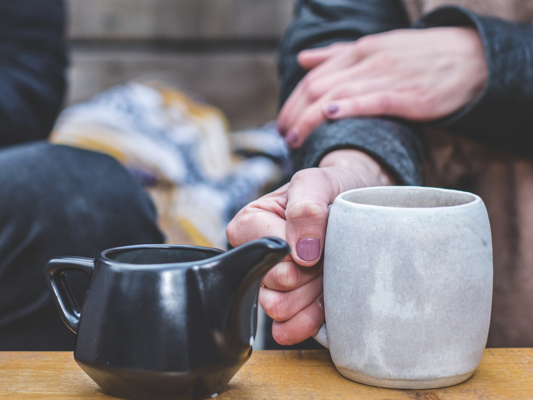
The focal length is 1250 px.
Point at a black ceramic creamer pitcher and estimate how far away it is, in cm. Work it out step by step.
Position in the image: (165, 315)
Endpoints: (74, 330), (287, 253)
Span in pixels = √((287 - 74)² + (330 - 253)²) = 226 px
Actual span ≈ 12.2 cm
Depth = focal length · actual span / span in pixels = 1250 · 12.2 / 226 = 67.5 cm
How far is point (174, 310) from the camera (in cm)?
66.6
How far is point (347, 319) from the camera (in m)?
0.71
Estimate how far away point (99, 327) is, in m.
0.68
